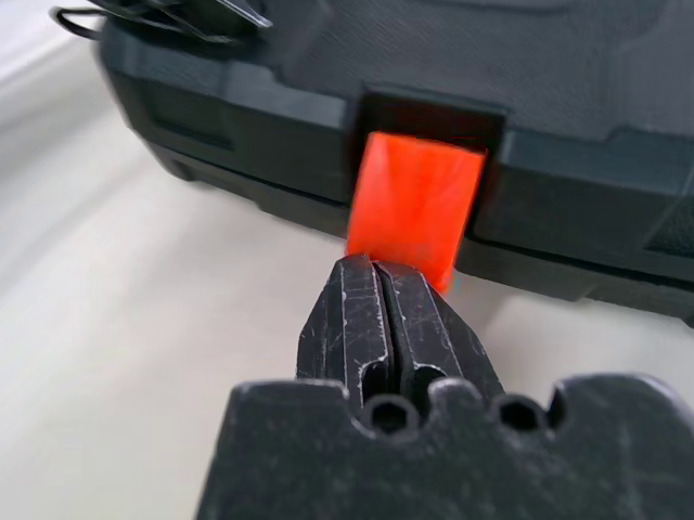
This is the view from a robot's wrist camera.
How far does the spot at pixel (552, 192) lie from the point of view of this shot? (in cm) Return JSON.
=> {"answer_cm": 9.7}
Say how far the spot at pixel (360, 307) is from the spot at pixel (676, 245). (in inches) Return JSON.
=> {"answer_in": 3.0}
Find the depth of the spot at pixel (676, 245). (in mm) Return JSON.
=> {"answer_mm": 98}
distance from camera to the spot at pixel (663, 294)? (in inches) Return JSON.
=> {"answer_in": 4.4}
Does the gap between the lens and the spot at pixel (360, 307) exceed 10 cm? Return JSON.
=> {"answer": false}
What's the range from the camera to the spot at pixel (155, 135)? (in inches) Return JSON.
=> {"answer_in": 5.8}
